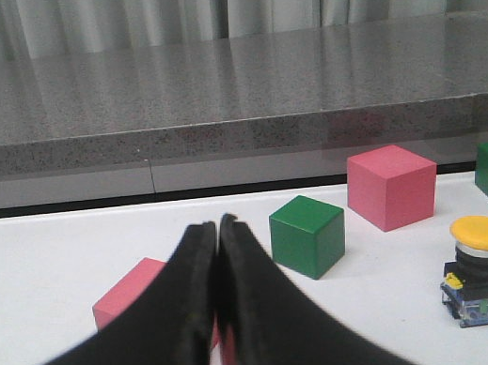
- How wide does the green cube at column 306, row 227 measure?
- 73 mm
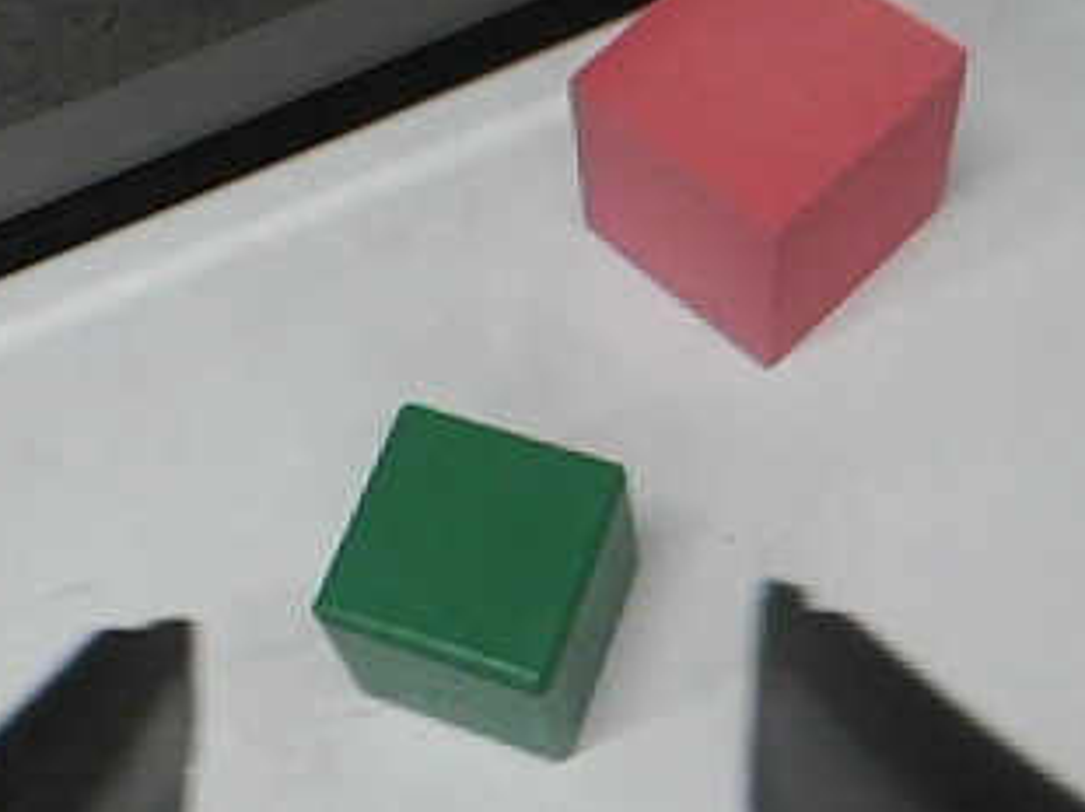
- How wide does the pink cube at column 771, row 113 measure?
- 82 mm
